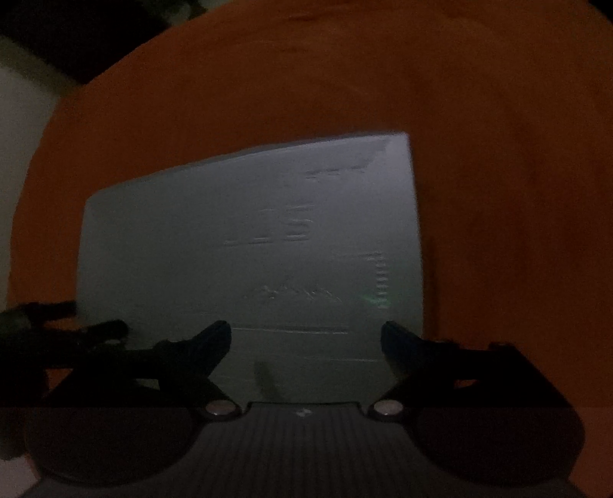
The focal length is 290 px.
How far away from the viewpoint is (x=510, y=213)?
209mm

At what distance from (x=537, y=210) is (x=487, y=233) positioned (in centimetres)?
6.0

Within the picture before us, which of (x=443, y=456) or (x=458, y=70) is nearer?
(x=443, y=456)

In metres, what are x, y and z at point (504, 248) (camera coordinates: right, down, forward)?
(0.175, -0.011, 0.210)

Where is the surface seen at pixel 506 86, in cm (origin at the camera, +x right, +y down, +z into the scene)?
(22.2, -19.3, 21.6)

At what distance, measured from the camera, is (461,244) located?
22.5 centimetres

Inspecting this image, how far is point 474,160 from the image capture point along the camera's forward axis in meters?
0.224

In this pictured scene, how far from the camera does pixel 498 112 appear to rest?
0.713 feet

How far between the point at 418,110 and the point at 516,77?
144 millimetres

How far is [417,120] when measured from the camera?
0.806ft

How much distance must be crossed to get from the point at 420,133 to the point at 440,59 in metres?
0.118

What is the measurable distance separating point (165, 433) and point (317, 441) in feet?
0.104

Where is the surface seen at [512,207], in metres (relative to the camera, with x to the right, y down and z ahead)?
(0.188, -0.048, 0.209)

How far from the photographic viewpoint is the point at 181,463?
0.040 metres

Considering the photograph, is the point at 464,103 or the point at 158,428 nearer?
the point at 158,428

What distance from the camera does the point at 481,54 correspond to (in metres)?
0.229

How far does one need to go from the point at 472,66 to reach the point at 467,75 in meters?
0.021

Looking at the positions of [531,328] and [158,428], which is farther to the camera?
[531,328]

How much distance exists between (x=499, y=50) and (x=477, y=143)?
0.167 m

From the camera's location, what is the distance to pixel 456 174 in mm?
230

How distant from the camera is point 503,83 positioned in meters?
0.217
